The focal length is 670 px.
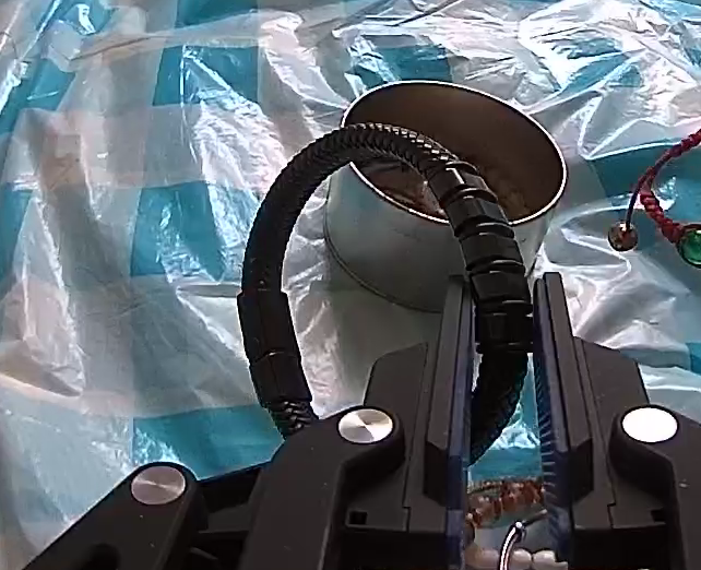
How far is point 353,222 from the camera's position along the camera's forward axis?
0.270m

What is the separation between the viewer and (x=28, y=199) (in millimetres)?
281

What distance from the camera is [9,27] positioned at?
0.366 meters

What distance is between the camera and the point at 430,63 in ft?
1.218

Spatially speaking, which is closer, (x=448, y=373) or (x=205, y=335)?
(x=448, y=373)

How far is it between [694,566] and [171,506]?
57 mm

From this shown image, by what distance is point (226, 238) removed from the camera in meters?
0.281

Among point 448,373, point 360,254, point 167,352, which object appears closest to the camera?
point 448,373

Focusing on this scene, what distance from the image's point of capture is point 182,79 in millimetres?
344

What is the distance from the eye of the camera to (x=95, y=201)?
28.2cm

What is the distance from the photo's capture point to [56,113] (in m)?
0.322

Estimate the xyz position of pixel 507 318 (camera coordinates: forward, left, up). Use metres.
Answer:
(0.114, -0.026, -0.006)

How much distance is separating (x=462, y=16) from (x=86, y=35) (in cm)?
25.0

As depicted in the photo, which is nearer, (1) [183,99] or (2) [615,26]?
(1) [183,99]

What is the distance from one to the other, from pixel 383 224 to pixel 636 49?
0.762ft

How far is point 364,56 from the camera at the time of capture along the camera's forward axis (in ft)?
1.222

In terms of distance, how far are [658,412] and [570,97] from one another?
30.1cm

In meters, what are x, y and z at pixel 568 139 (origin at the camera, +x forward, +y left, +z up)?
(0.329, -0.112, 0.074)

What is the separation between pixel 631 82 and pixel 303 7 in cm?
21.4

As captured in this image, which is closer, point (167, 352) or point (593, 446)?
point (593, 446)

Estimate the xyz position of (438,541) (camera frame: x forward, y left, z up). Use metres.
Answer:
(0.074, -0.009, -0.030)

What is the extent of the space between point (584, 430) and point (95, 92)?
331mm

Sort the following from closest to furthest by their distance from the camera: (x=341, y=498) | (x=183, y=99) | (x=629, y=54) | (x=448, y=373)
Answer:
(x=341, y=498) < (x=448, y=373) < (x=183, y=99) < (x=629, y=54)
